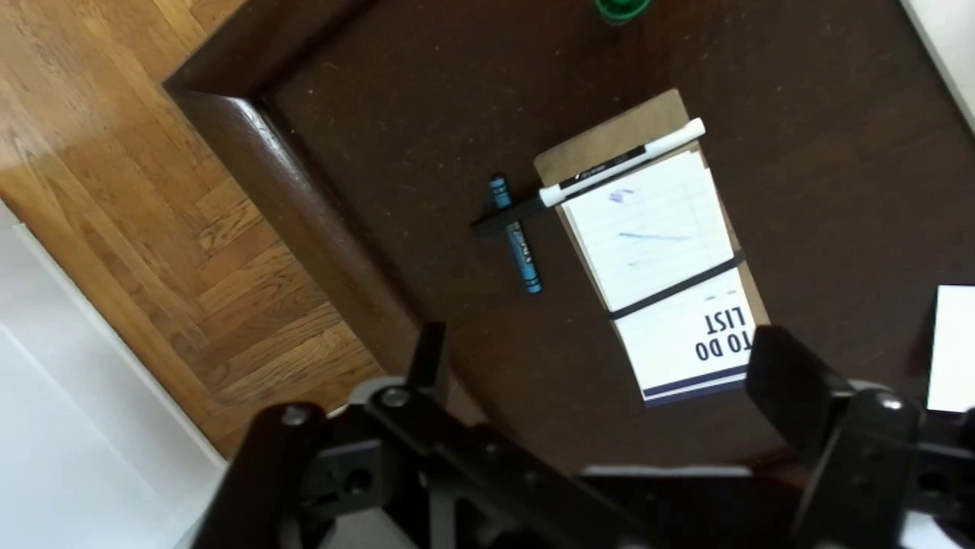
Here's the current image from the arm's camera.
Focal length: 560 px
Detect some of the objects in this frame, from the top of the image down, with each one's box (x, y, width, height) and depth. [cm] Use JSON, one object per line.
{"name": "brown clipboard", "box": [534, 88, 235, 237], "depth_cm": 27.9}
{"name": "white paper", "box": [563, 152, 170, 159], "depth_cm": 30.0}
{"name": "to do list notepad", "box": [563, 152, 192, 254], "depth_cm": 30.0}
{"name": "blue crayon", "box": [490, 175, 52, 118], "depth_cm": 33.9}
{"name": "white paper", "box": [615, 269, 140, 130], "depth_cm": 31.2}

